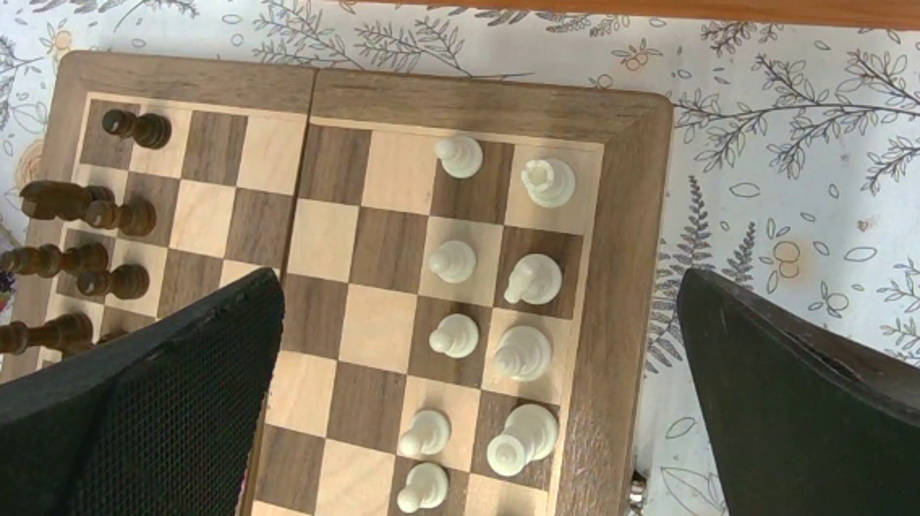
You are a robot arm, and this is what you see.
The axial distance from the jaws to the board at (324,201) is 10 centimetres.
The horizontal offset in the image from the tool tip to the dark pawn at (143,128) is 15 centimetres to the left.
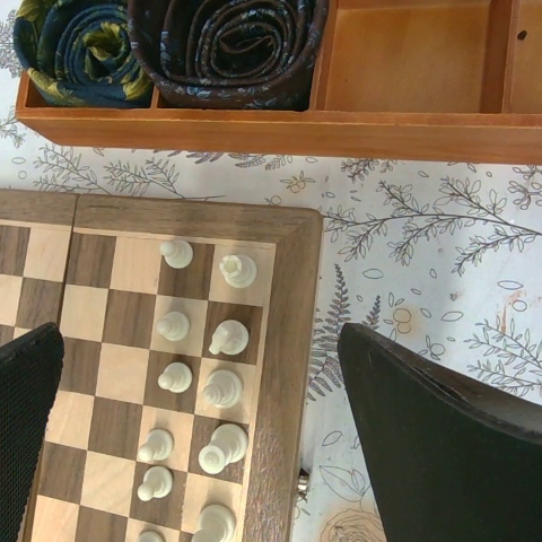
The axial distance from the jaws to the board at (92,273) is 10 centimetres.
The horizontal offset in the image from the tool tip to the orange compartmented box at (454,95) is 13 centimetres to the right.
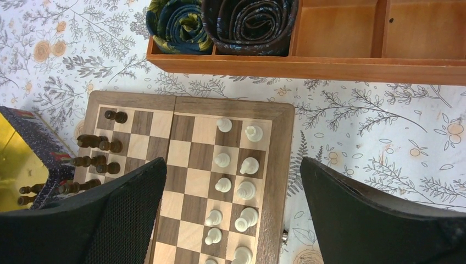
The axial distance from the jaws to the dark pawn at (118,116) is 13 centimetres.
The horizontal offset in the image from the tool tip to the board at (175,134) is 7 centimetres to the left.
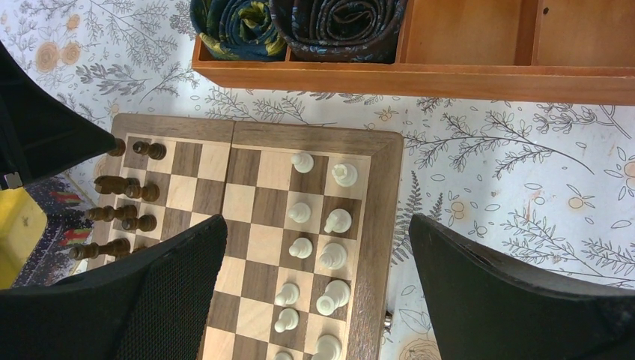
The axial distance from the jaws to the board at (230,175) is 10 centimetres.
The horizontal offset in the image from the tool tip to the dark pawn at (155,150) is 15 centimetres to the left.
